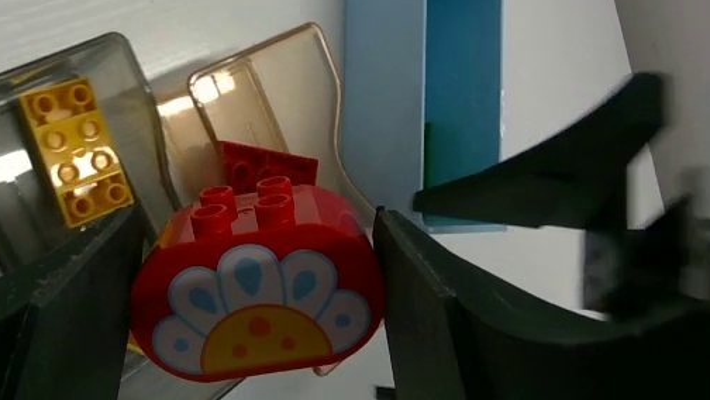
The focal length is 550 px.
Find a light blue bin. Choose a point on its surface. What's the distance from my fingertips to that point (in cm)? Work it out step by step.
Where the fingertips would meet: at (257, 221), depth ≈ 14.9 cm
Light blue bin: at (423, 52), depth ≈ 30.8 cm
Ahead = object depth − fingertip depth = 30.8 − 14.9 = 15.9 cm
Right of the fingertips ≈ 8.5 cm
Down from the fingertips ≈ -7.4 cm
Total distance = √(ahead² + right² + down²) = √(15.9² + 8.5² + (-7.4)²) = 19.5 cm
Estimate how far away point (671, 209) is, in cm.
19.8
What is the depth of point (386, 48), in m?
0.332
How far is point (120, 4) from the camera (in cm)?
28.6
